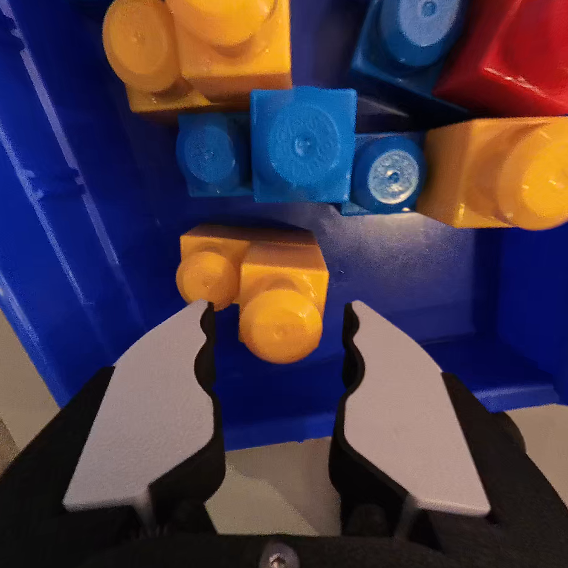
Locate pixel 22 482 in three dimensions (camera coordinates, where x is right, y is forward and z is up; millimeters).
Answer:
(-48, 59, -37)

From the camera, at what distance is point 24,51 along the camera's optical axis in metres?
0.128

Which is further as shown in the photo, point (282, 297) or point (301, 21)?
point (301, 21)

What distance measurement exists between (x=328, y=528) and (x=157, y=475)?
0.909ft

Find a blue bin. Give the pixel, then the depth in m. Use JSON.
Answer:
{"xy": [6, 163], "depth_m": 0.112}

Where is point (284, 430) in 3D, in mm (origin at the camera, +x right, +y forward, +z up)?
(0, 180, -81)

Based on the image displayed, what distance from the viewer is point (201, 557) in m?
0.045

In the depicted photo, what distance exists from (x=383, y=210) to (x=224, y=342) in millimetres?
128

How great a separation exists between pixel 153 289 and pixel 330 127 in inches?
4.85

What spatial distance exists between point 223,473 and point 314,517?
250 millimetres

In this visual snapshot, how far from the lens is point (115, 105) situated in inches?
6.84

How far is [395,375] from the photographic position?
89 millimetres

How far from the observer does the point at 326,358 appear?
21.7cm

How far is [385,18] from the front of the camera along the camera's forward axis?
119 mm

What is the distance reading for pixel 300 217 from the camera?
193 millimetres

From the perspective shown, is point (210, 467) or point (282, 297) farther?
point (282, 297)

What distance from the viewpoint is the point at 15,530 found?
5.1cm
